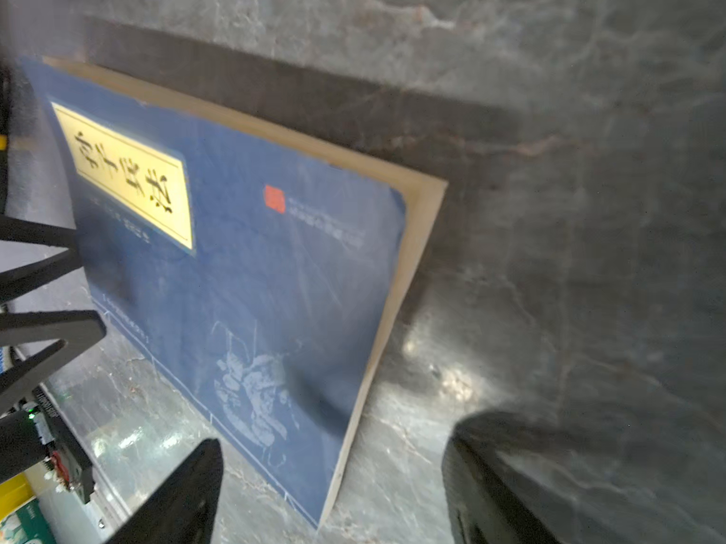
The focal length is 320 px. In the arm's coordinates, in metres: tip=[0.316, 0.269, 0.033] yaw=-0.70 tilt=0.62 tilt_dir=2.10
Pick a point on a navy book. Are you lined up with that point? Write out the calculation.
Navy book: pixel (252, 234)
Where the gripper would land, going straight down: (346, 433)
Offset right in the picture ≈ -0.025 m
Offset up in the picture ≈ 0.060 m
Picture right, in the arm's axes = (cos(yaw), sin(yaw)) = (cos(-0.70), sin(-0.70)) = (0.765, -0.644)
Picture up, in the arm's axes = (-sin(yaw), cos(yaw)) = (0.644, 0.765)
Move = offset right * picture right + offset up * picture up = -0.025 * (0.765, -0.644) + 0.060 * (0.644, 0.765) = (0.020, 0.062) m
New position = tip + move = (0.316, 0.269) + (0.020, 0.062) = (0.336, 0.331) m
Length of the move = sqrt(0.020^2 + 0.062^2) = 0.065 m
Lined up (within 0.02 m)? 0.065 >= 0.02, so no
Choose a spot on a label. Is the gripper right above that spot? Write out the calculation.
Label: pixel (125, 167)
Where the gripper would land, going straight down: (346, 433)
Offset right in the picture ≈ -0.094 m
Offset up in the picture ≈ 0.079 m
Picture right, in the arm's axes = (cos(yaw), sin(yaw)) = (cos(-0.70), sin(-0.70)) = (0.765, -0.644)
Picture up, in the arm's axes = (-sin(yaw), cos(yaw)) = (0.644, 0.765)
Move = offset right * picture right + offset up * picture up = -0.094 * (0.765, -0.644) + 0.079 * (0.644, 0.765) = (-0.021, 0.121) m
New position = tip + move = (0.316, 0.269) + (-0.021, 0.121) = (0.295, 0.390) m
Length of the move = sqrt((-0.021)^2 + 0.121^2) = 0.123 m
Lined up (within 0.02 m)? 0.123 >= 0.02, so no
